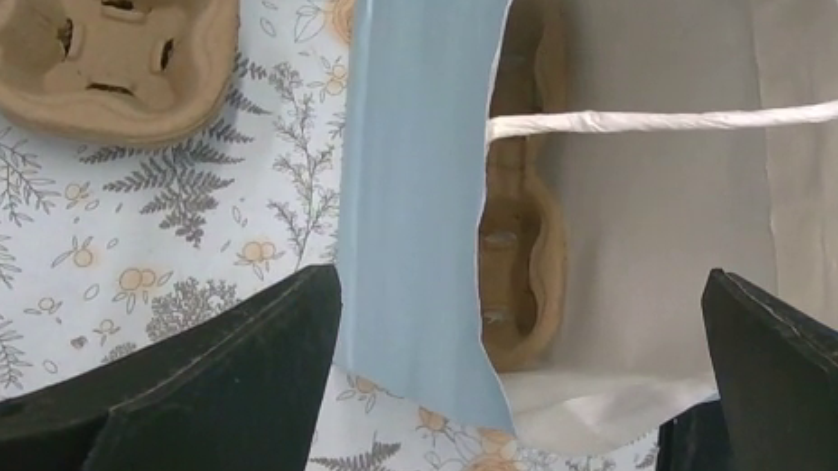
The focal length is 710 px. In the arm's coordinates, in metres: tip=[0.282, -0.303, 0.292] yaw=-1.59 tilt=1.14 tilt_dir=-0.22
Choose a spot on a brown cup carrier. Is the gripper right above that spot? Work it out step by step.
Brown cup carrier: pixel (102, 9)
Where the gripper would land: (329, 328)
Error right in the image ≈ -0.127 m
Error up in the image ≈ 0.153 m
Image right, in the arm's axes = (cos(yaw), sin(yaw)) = (cos(-1.59), sin(-1.59)) = (-0.019, -1.000)
Image up, in the arm's axes = (-sin(yaw), cos(yaw)) = (1.000, -0.019)
Move = error right · image right + error up · image up = -0.127 · (-0.019, -1.000) + 0.153 · (1.000, -0.019) = (0.155, 0.124) m
Target = tip + move = (0.282, -0.303) + (0.155, 0.124) = (0.437, -0.179) m
Length of the move = √(0.155² + 0.124²) = 0.198 m
Lined up (within 0.02 m)? 0.198 ≥ 0.02, so no
